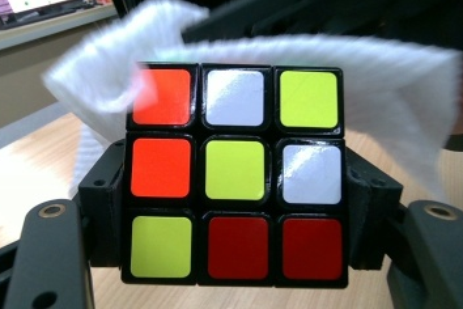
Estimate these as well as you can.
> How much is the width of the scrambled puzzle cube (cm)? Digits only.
6.0
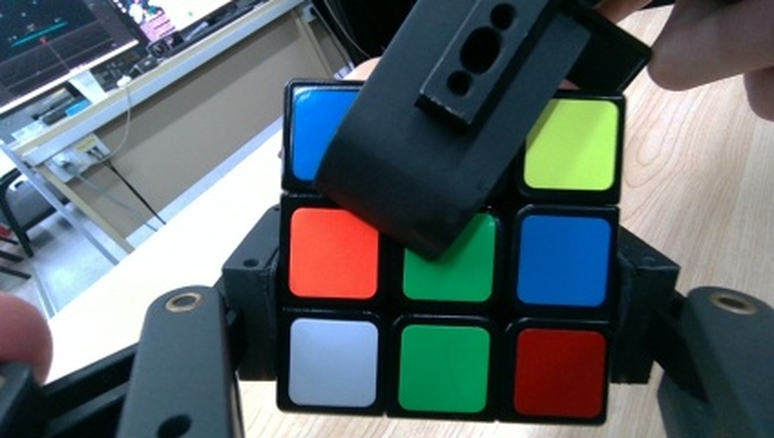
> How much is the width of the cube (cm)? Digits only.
1.6
